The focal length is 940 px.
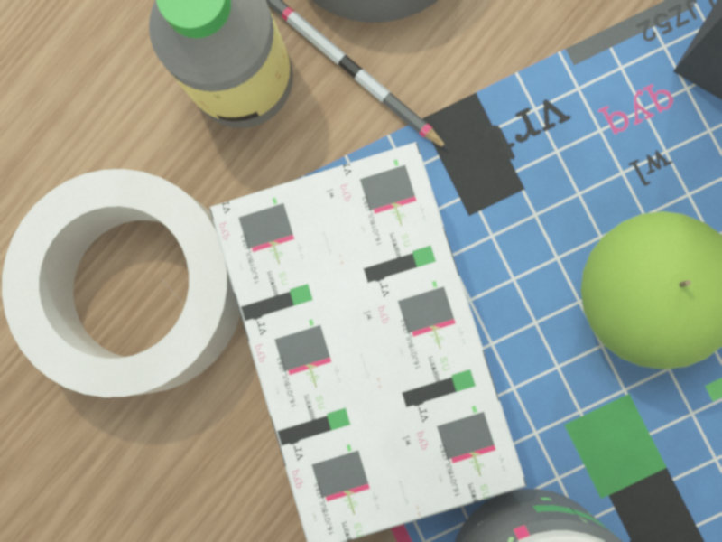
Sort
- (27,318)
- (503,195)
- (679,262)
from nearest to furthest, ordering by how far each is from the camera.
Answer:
(679,262) → (27,318) → (503,195)

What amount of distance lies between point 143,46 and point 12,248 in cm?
13.8

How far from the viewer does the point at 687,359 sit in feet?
1.450

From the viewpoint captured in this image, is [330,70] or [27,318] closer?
[27,318]

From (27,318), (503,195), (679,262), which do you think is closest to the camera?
(679,262)

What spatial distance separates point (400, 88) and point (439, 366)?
0.544 ft

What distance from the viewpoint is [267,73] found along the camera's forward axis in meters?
0.463

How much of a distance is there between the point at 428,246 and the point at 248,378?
0.435 ft

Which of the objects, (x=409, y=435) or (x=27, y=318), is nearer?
(x=409, y=435)

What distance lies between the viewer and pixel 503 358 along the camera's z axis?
0.499 metres

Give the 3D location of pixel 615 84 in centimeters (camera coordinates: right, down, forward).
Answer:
(13.7, -10.0, 50.9)

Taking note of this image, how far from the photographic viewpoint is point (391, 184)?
446 millimetres

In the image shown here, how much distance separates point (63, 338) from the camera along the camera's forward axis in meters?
0.471

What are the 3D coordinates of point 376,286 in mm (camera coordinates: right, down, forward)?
(7, 7, 442)

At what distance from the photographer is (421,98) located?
20.35 inches

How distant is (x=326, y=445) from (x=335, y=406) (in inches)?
0.72

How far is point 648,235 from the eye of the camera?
0.439 m

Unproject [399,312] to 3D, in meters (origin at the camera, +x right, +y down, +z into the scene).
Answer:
(0.018, 0.019, 0.440)

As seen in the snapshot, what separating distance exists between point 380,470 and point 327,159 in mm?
176

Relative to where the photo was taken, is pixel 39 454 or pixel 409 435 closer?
pixel 409 435

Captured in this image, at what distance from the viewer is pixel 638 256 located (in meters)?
0.435

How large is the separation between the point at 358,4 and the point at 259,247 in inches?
5.75

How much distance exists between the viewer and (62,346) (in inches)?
18.36
